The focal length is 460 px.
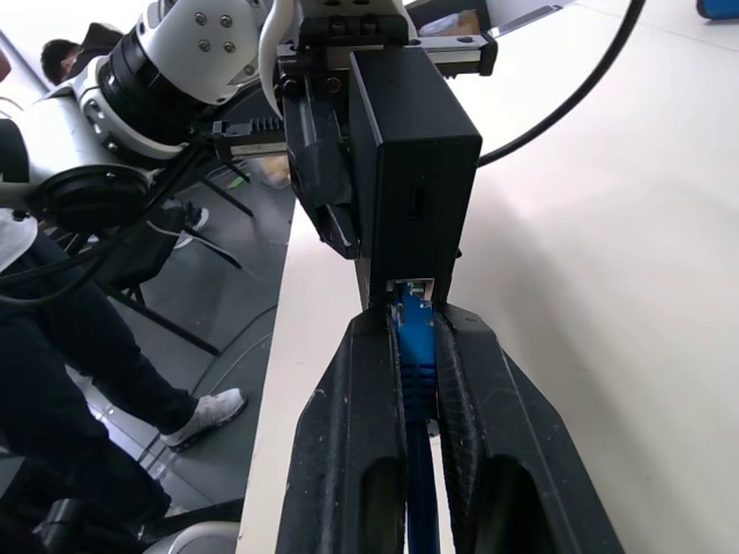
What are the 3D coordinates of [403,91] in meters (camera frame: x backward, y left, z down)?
(-0.085, -0.007, -0.034)

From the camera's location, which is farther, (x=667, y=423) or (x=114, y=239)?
(x=114, y=239)

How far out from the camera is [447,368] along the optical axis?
0.238 feet

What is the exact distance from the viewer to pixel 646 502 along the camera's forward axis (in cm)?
15.5

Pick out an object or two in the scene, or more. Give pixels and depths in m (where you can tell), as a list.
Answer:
- small black box (411, 163): 0.077 m
- blue Ethernet cable (413, 334)

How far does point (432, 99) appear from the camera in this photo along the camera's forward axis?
8.4 centimetres

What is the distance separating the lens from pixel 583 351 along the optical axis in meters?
0.208

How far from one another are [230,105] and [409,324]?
201 mm

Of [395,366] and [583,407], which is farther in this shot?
[583,407]

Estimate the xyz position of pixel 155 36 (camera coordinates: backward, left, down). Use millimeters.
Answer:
(-199, 93, -105)

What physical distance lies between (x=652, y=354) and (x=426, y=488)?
164 mm

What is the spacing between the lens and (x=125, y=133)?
0.235 m

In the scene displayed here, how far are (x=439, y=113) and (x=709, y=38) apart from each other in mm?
423

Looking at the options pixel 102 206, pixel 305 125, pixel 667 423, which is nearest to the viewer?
pixel 305 125

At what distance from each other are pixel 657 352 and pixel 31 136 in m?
0.317

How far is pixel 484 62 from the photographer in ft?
0.488

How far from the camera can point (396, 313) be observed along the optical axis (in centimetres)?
8.9

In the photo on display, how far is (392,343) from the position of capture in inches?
3.00
